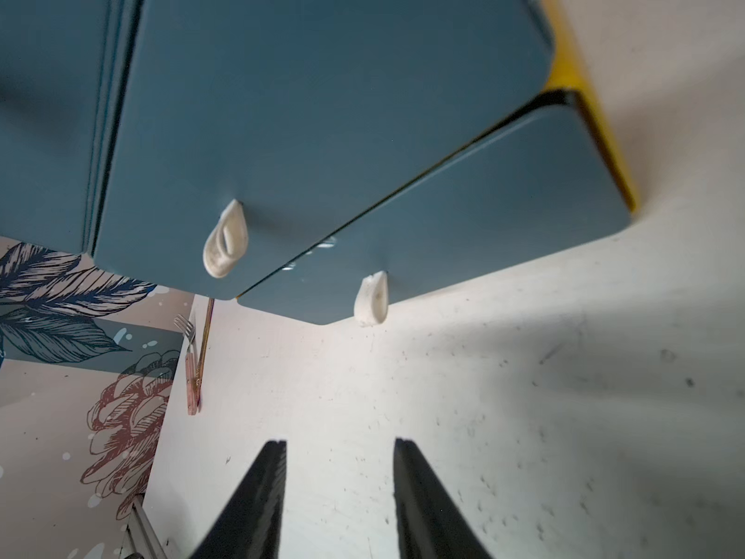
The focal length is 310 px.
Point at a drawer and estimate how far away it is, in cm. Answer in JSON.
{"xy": [524, 196], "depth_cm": 9.9}
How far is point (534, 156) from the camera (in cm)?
8.5
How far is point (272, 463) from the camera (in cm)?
8.2
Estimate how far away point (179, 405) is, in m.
0.498
